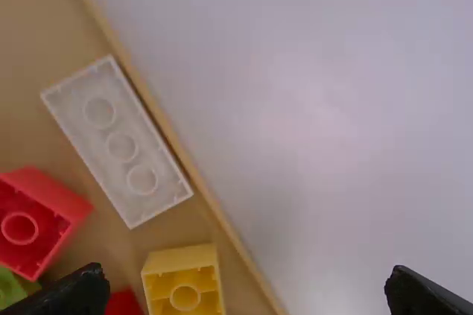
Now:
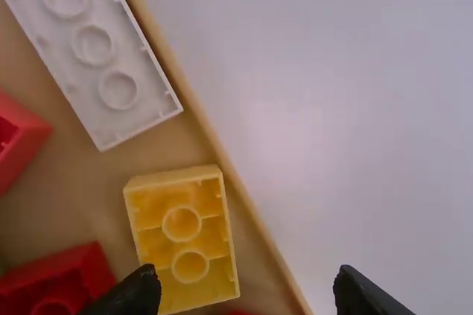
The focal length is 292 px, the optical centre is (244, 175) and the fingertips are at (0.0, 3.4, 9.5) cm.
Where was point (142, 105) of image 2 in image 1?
[160, 191]
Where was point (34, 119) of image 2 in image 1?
[81, 210]
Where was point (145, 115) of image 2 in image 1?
[163, 198]
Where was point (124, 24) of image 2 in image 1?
[146, 131]
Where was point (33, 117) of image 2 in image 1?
[79, 203]
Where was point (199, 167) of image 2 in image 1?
[202, 248]
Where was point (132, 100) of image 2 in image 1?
[153, 188]
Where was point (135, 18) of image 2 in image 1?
[154, 127]
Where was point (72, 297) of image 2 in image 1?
out of view
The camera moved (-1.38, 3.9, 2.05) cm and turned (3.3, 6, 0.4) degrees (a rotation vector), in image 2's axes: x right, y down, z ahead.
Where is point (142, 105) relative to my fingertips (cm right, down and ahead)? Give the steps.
In image 1: (160, 191)
Lens distortion: small
Corrected for the turn = (160, 191) rotated by (-3.3, -6, -0.4) degrees = (125, 210)
Shift in y = 210 - 105 = 105 px
Pixels from centre = 210 - 175 = 35 px
Depth = (focal length * move down - pixels from centre * move ahead) / shift = (292 * 3.9 - 35 * 2.05) / 105 = (1138.8 - 71.75) / 105 = 1067.05 / 105 = 10.2 cm
Right of the camera = (x - centre x) * depth / focal length = (142 - 244) * 10.2 / 292 = -3.6 cm
Down from the camera = (y - centre y) * depth / focal length = (105 - 175) * 10.2 / 292 = -2.4 cm
From the fingertips = (right, down, depth) - fingertips = (-3.6, -2.4, 10.2) - (0.0, 3.4, 9.5) = (-3.6, -5.8, 0.7) cm
Between the fingers? no
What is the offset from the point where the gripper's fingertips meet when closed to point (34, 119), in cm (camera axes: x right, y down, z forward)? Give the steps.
In image 1: (81, 210)
Lens distortion: small
Corrected for the turn = (81, 210) rotated by (-3.3, -6, -0.4) degrees = (37, 232)
Shift in y = 232 - 119 = 113 px
Pixels from centre = 232 - 175 = 57 px
Depth = (focal length * move down - pixels from centre * move ahead) / shift = (292 * 3.9 - 57 * 2.05) / 113 = (1138.8 - 116.85) / 113 = 1021.95 / 113 = 9.0 cm
Right of the camera = (x - centre x) * depth / focal length = (34 - 244) * 9.0 / 292 = -6.5 cm
Down from the camera = (y - centre y) * depth / focal length = (119 - 175) * 9.0 / 292 = -1.7 cm
From the fingertips = (right, down, depth) - fingertips = (-6.5, -1.7, 9.0) - (0.0, 3.4, 9.5) = (-6.5, -5.1, -0.5) cm
Between the fingers? no
